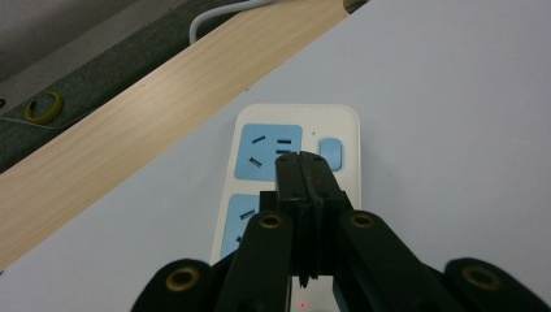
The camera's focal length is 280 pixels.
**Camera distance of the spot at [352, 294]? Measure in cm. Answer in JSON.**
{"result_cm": 6.6}

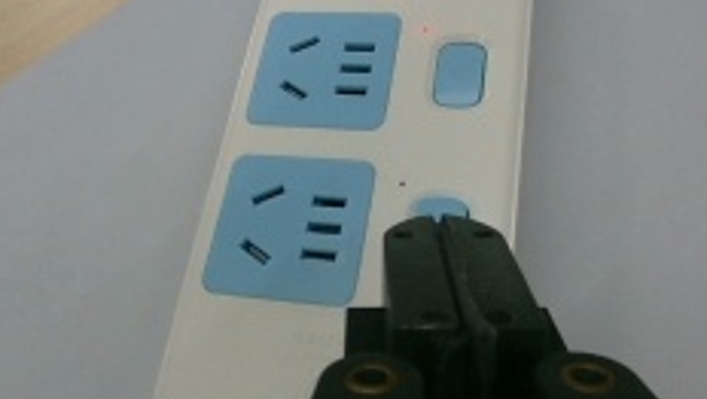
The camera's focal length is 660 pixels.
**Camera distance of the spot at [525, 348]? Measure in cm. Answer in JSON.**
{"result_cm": 7.7}

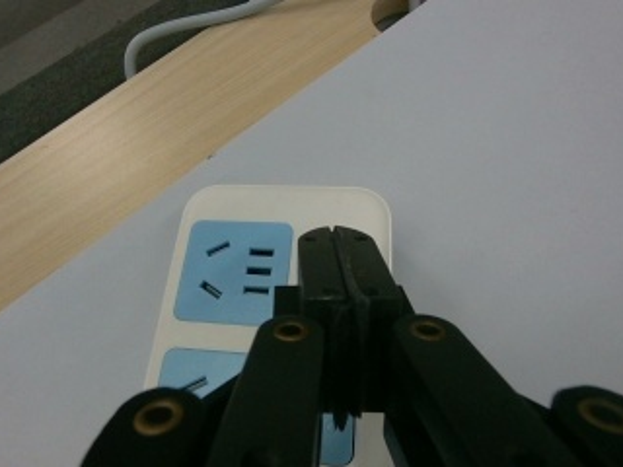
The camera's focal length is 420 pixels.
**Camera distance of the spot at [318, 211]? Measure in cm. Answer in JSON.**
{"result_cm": 14.1}

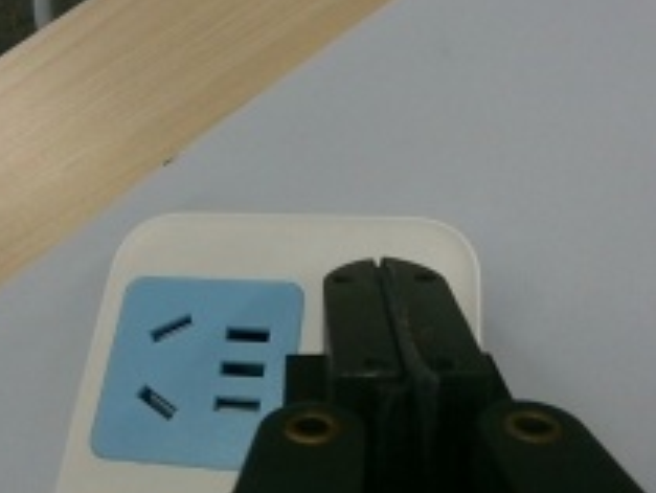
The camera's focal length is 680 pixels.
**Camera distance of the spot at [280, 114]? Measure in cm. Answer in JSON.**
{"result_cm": 18.7}

